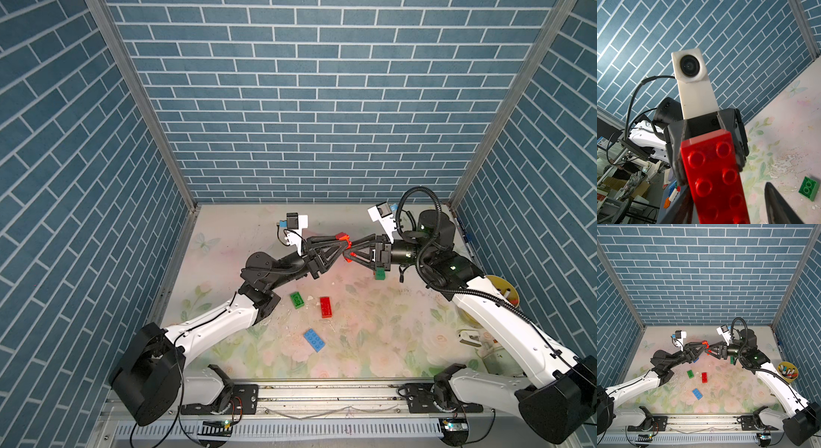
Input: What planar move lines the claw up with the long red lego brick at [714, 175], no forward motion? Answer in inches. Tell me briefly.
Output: That's 0.3 inches to the left and 1.1 inches up.
